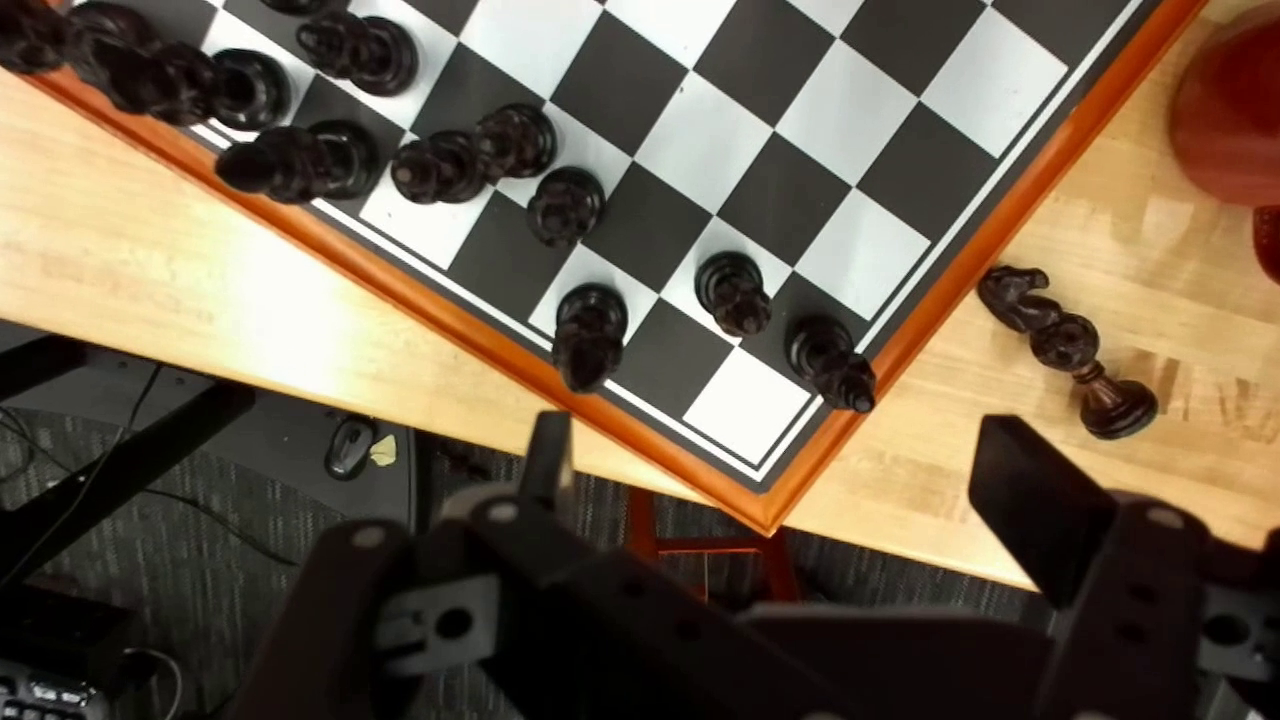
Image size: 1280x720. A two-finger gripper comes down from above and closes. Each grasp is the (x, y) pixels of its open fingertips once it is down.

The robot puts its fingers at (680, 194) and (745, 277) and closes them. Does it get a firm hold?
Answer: No

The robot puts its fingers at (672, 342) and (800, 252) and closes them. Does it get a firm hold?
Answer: Yes

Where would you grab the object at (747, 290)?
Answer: [[706, 255], [762, 339]]

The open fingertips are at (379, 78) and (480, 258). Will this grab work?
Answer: Yes

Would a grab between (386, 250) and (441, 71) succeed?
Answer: Yes

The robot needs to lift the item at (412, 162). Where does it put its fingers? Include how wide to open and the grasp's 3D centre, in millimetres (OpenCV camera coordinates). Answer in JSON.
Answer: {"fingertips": [[416, 108], [448, 231]], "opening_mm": 42, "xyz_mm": [-72, -66, 255]}

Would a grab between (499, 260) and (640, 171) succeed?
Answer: Yes

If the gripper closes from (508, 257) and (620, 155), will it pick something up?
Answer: Yes

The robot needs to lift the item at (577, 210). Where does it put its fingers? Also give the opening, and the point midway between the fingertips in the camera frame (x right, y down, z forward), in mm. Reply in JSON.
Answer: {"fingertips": [[522, 229], [605, 185]], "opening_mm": 35, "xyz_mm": [-28, -56, 267]}

